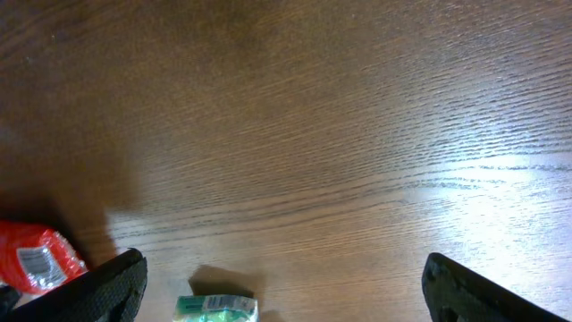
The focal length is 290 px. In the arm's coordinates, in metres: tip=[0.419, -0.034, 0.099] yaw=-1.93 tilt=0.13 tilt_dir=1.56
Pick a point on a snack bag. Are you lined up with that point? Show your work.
Snack bag: at (42, 264)
Going straight down, the gripper lands at: (303, 141)
Offset right in the image ≈ -0.216 m
Offset up in the image ≈ -0.118 m
Image right, in the arm's axes = (cos(yaw), sin(yaw)) = (cos(-1.93), sin(-1.93)) = (-0.352, -0.936)
Image up, in the arm's axes = (-sin(yaw), cos(yaw)) = (0.936, -0.352)
Move = offset right × image right + offset up × image up = -0.216 × (-0.352, -0.936) + (-0.118) × (0.936, -0.352) = (-0.034, 0.244) m
Goal = tip + move = (0.419, -0.034) + (-0.034, 0.244) = (0.385, 0.210) m
Length of the move = √((-0.034)² + 0.244²) = 0.246 m
Lined up (within 0.02 m)? 0.246 ≥ 0.02, so no
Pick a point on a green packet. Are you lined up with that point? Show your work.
Green packet: at (213, 308)
Going straight down, the gripper lands at: (303, 141)
Offset right in the image ≈ -0.072 m
Offset up in the image ≈ -0.157 m
Image right, in the arm's axes = (cos(yaw), sin(yaw)) = (cos(-1.93), sin(-1.93)) = (-0.352, -0.936)
Image up, in the arm's axes = (-sin(yaw), cos(yaw)) = (0.936, -0.352)
Move = offset right × image right + offset up × image up = -0.072 × (-0.352, -0.936) + (-0.157) × (0.936, -0.352) = (-0.122, 0.123) m
Goal = tip + move = (0.419, -0.034) + (-0.122, 0.123) = (0.297, 0.089) m
Length of the move = √((-0.122)² + 0.123²) = 0.173 m
Lined up (within 0.02 m)? 0.173 ≥ 0.02, so no
